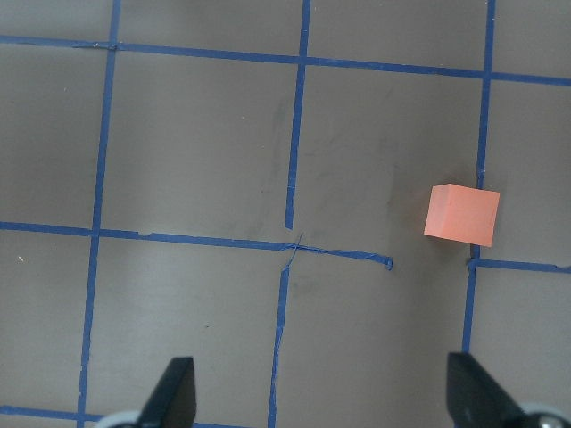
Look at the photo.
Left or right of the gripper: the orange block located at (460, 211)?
Right.
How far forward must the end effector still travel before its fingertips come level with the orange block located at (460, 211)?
Roughly 310 millimeters.
